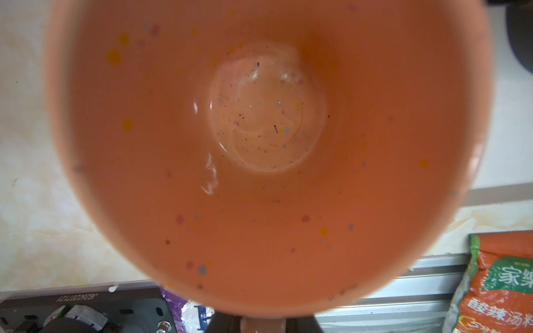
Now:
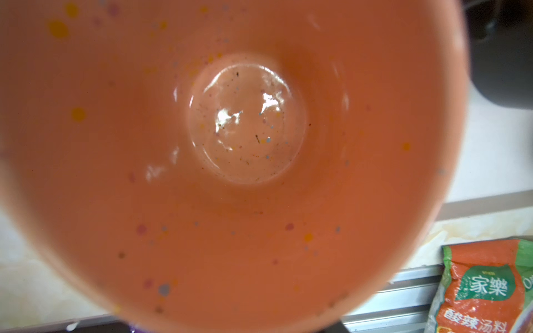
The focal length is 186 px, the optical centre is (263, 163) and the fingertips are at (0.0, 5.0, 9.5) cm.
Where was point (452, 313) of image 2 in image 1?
[477, 303]
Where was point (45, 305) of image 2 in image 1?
[91, 269]
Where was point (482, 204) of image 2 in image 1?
[519, 191]
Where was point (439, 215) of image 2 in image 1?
[467, 202]
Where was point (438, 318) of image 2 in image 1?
[461, 307]
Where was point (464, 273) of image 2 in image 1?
[493, 263]
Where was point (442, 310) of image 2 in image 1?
[466, 300]
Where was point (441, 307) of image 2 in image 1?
[465, 297]
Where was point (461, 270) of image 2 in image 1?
[489, 259]
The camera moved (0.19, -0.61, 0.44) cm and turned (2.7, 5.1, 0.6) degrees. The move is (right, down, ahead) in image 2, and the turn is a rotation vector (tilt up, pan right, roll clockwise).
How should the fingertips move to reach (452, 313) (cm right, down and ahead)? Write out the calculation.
In image 1: (477, 303)
Lens distortion: small
Without the rotation = (477, 303) rotated by (-2.7, -5.1, -0.6) degrees = (450, 301)
Disparity in y = 301 - 313 = -12 px
Pixels from centre = 301 - 163 = 138 px
Depth = (focal length * move down - pixels from centre * move ahead) / disparity = (186 * (-0.61) - 138 * 0.44) / (-12) = (-113.46 - 60.72) / (-12) = -174.18 / (-12) = 14.5 cm
Right of the camera ≈ 14.8 cm
Down from the camera ≈ 11.0 cm
From the fingertips = (right, down, depth) - fingertips = (14.8, 11.0, 14.5) - (0.0, 5.0, 9.5) = (14.8, 6.0, 5.0) cm
Would closing now pinch that exact spot? no
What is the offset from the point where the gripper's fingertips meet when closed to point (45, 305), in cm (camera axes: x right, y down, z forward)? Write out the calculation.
In image 1: (91, 269)
Lens distortion: small
Without the rotation = (91, 269) rotated by (-2.7, -5.1, -0.6) degrees = (53, 294)
Disparity in y = 294 - 305 = -11 px
Pixels from centre = 294 - 163 = 131 px
Depth = (focal length * move down - pixels from centre * move ahead) / disparity = (186 * (-0.61) - 131 * 0.44) / (-11) = (-113.46 - 57.64) / (-11) = -171.1 / (-11) = 15.6 cm
Right of the camera ≈ -18.3 cm
Down from the camera ≈ 11.2 cm
From the fingertips = (right, down, depth) - fingertips = (-18.3, 11.2, 15.6) - (0.0, 5.0, 9.5) = (-18.3, 6.2, 6.1) cm
Would closing now pinch that exact spot? no
